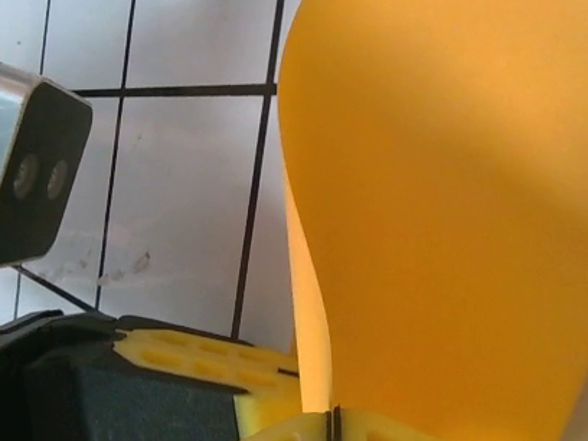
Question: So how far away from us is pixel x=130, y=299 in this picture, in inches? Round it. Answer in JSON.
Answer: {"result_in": 10}

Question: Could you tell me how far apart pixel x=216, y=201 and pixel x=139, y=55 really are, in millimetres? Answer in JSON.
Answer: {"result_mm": 88}

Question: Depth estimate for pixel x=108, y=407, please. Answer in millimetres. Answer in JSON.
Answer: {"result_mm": 120}

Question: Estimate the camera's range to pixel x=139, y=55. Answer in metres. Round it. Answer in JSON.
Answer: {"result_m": 0.25}

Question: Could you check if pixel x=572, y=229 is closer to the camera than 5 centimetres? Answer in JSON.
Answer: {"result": false}

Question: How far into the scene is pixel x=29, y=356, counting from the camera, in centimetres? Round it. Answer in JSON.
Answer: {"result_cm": 13}

